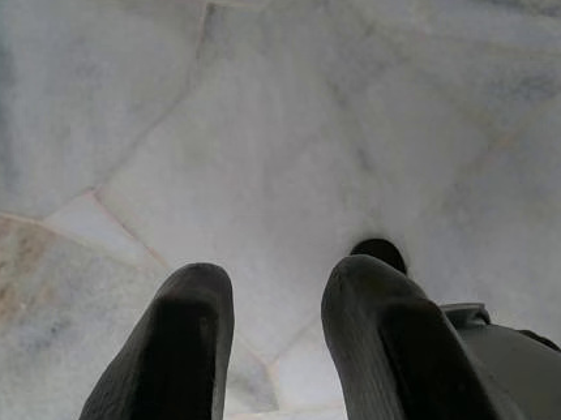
the surface at <65, 85> range from camera (m): 0.708
distance camera to the surface at <450, 26> (m): 0.663
viewer distance to the marble floor at pixel <213, 129> (m): 0.684
spatial distance the surface at <450, 26> to the marble floor at pixel <213, 129> (m): 0.313
point-to-point distance the surface at <39, 64>–the surface at <167, 120> (m): 0.201
camera range to the surface at <39, 64> (m): 0.713
distance between the surface at <388, 93> and the surface at <52, 213> (m): 0.466
